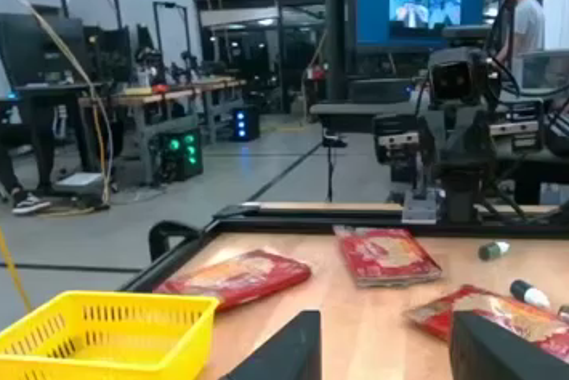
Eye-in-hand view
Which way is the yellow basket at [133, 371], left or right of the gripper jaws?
I'm going with left.
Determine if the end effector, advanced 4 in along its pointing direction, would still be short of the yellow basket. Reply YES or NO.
YES
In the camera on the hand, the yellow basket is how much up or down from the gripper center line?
The yellow basket is 5.8 in down.
